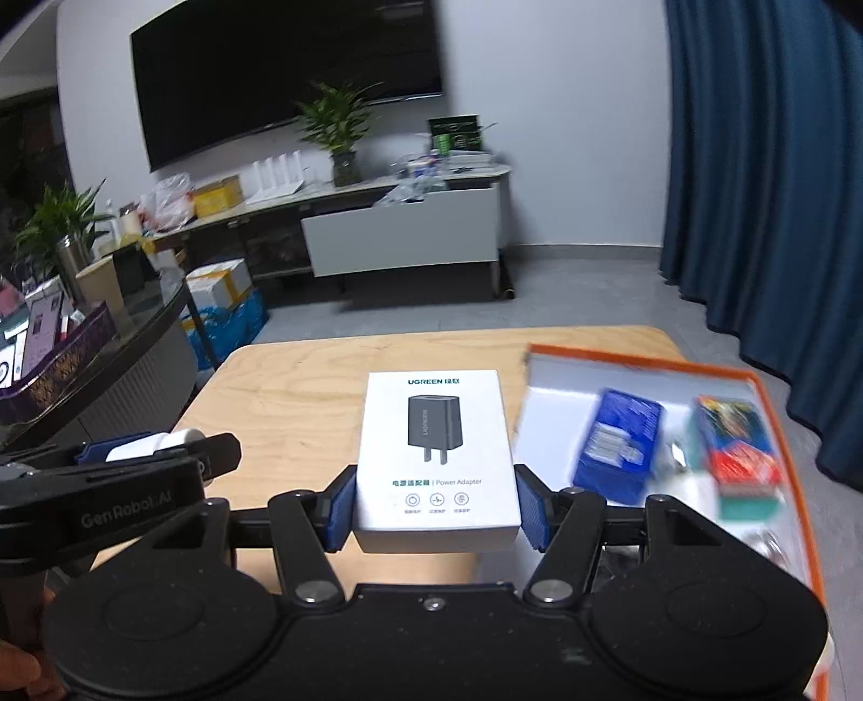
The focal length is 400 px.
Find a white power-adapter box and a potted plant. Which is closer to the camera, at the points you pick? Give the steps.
White power-adapter box: pixel (436, 478), depth ≈ 12.0 cm
Potted plant: pixel (337, 117), depth ≈ 112.0 cm
Compare the depths: 12.0 < 112.0
Closer to the camera: white power-adapter box
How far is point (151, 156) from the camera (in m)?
1.287
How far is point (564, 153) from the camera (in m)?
1.330
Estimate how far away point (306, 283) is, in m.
1.649
